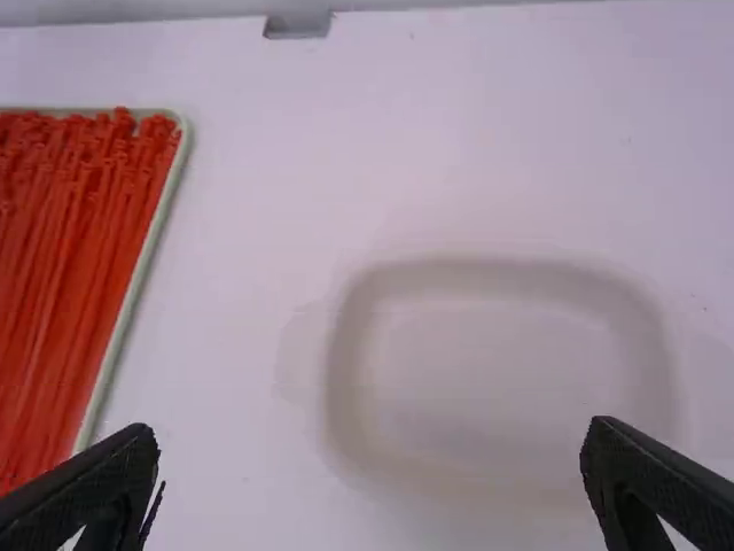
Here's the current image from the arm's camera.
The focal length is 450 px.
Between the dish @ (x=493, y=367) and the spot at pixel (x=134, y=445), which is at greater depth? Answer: the dish @ (x=493, y=367)
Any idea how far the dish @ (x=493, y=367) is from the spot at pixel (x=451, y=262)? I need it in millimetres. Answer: 70 millimetres
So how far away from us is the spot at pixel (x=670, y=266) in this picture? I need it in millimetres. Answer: 283 millimetres
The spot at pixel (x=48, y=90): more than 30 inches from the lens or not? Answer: no
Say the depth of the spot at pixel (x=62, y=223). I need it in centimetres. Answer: 35.7 centimetres
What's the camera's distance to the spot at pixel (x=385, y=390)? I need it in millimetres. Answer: 281 millimetres
